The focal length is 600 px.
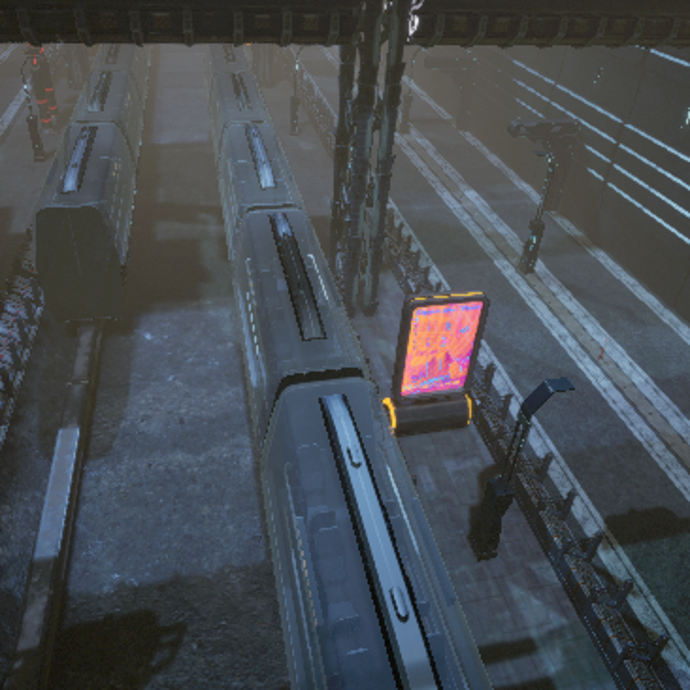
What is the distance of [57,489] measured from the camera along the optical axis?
56.9ft

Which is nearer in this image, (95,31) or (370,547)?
(370,547)

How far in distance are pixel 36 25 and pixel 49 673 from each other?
15.3m

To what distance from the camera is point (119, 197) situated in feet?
86.2

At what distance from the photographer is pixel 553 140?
28.7m

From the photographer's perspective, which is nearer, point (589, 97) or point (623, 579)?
point (623, 579)

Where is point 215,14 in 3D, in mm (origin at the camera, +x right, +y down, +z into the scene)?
(-3453, -8887, 14951)

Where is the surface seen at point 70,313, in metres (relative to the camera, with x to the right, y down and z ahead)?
(-10.03, -1.30, 21.97)

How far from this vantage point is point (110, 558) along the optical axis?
16767 millimetres

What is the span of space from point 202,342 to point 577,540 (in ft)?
47.7

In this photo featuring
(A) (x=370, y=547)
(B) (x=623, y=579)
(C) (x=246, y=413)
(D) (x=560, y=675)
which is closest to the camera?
(A) (x=370, y=547)

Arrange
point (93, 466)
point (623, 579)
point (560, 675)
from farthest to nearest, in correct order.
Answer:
point (93, 466), point (623, 579), point (560, 675)

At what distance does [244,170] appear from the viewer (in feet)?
78.1

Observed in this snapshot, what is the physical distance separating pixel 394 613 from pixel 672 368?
56.7 ft

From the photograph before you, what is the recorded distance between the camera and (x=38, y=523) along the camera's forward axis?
16.6m

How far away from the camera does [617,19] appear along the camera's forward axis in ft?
57.8

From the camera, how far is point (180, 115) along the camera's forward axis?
4238 cm

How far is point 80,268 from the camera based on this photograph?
20.9 m

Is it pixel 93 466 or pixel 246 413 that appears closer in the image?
pixel 93 466

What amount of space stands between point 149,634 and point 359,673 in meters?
7.30

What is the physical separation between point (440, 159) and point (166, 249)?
17.9 meters

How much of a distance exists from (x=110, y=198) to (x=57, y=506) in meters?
13.4

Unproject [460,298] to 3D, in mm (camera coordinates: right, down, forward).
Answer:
(3141, -1380, 16392)
